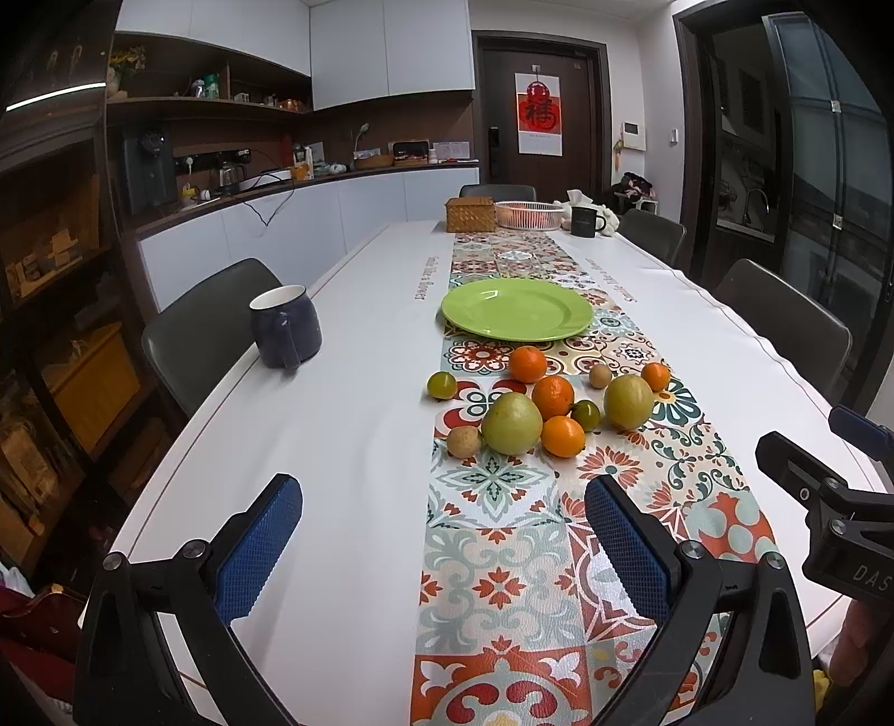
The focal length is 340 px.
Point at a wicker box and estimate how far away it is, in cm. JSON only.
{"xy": [467, 213], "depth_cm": 98.0}
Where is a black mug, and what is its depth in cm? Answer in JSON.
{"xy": [585, 218], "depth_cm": 93.4}
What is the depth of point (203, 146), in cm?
106.9
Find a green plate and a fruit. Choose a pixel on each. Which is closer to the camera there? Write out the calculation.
Green plate: at (504, 308), depth ≈ 49.4 cm
Fruit: at (513, 424), depth ≈ 24.9 cm
Comparison: 24.9 < 49.4
Answer: fruit
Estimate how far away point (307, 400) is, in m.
0.348
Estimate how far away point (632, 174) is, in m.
1.801
